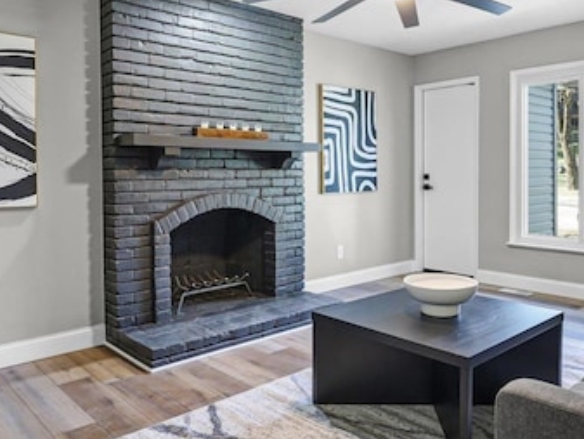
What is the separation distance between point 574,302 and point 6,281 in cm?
421

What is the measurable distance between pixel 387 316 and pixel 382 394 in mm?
440

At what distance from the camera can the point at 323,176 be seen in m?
4.86

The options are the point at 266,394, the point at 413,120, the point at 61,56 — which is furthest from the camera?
the point at 413,120

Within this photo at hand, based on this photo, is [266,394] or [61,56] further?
[61,56]

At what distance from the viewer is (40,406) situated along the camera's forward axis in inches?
108

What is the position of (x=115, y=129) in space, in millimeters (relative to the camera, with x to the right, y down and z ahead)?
(-1122, -586, 3444)

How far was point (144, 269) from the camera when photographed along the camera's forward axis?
3611mm

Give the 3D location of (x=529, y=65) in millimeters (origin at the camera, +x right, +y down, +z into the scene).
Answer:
(2173, -1411, 4560)

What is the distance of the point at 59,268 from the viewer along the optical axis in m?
3.47

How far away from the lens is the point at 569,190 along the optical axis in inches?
179

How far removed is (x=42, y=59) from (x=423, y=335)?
278 centimetres

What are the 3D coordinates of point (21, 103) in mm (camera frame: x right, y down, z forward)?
(-1584, -694, 3207)

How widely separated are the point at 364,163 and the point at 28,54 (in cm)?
307

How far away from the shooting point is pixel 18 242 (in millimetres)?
3306

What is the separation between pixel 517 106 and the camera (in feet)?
15.4

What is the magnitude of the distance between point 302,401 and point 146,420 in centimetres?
72

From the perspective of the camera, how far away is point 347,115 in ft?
16.5

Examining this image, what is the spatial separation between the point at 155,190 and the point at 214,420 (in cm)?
169

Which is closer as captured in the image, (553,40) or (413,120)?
(553,40)

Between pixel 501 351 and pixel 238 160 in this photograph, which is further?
pixel 238 160

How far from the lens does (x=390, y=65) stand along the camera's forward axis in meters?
5.39

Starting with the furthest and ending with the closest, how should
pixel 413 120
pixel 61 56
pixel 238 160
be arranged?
pixel 413 120 → pixel 238 160 → pixel 61 56
